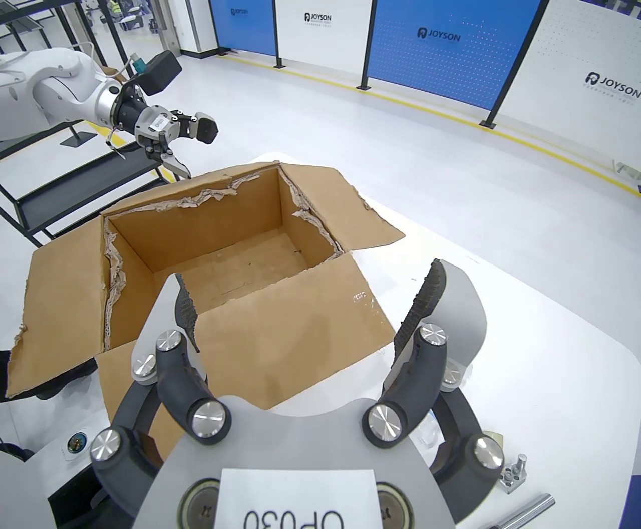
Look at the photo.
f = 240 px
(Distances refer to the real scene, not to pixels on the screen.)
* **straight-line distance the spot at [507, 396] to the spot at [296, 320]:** 0.4m
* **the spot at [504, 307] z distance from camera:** 0.4m
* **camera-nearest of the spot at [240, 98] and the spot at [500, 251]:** the spot at [500, 251]
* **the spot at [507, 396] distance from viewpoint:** 0.4m
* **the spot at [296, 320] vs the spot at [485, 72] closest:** the spot at [296, 320]
